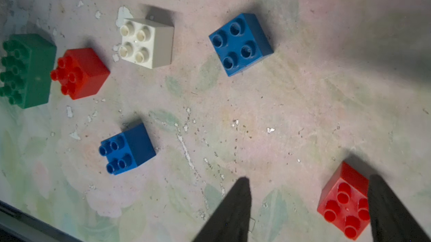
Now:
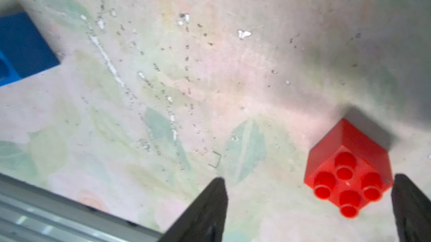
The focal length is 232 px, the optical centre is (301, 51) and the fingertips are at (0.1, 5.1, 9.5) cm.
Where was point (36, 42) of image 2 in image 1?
[146, 141]
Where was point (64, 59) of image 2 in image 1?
[158, 152]
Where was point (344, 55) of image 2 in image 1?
[332, 140]
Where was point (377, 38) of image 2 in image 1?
[349, 128]
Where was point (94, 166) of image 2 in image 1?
[162, 236]
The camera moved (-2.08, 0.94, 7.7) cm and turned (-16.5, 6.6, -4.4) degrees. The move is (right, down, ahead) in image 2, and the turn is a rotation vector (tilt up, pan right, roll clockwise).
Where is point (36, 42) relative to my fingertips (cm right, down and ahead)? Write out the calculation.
Same point in image 1: (146, 141)
Lens distortion: small
Corrected for the turn = (146, 141) rotated by (16.5, -6.6, 4.4) degrees = (111, 61)
Shift in x = 111 − 36 = 75 px
Pixels from centre = 111 − 301 = -190 px
Depth = (focal length × move right − pixels from centre × move ahead) / shift = (232 × (-2.08) − (-190) × 7.7) / 75 = (-482.56 − (-1463)) / 75 = 980.44 / 75 = 13.1 cm
Right of the camera ≈ -15.1 cm
Down from the camera ≈ -0.5 cm
Offset = (right, down, depth) − fingertips = (-15.1, -0.5, 13.1) − (0.1, 5.1, 9.5) = (-15.2, -5.6, 3.6) cm
Between the fingers? no
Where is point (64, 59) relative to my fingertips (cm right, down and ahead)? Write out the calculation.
Same point in image 1: (158, 152)
Lens distortion: small
Corrected for the turn = (158, 152) rotated by (16.5, -6.6, 4.4) degrees = (126, 72)
Shift in x = 126 − 64 = 62 px
Pixels from centre = 126 − 301 = -175 px
Depth = (focal length × move right − pixels from centre × move ahead) / shift = (232 × (-2.08) − (-175) × 7.7) / 62 = (-482.56 − (-1347.5)) / 62 = 864.94 / 62 = 14.0 cm
Right of the camera = (x − centre x) × depth / focal length = (64 − 301) × 14.0 / 232 = -14.3 cm
Down from the camera = (y − centre y) × depth / focal length = (59 − 51) × 14.0 / 232 = 0.5 cm
Offset = (right, down, depth) − fingertips = (-14.3, 0.5, 14.0) − (0.1, 5.1, 9.5) = (-14.4, -4.6, 4.5) cm
Between the fingers? no
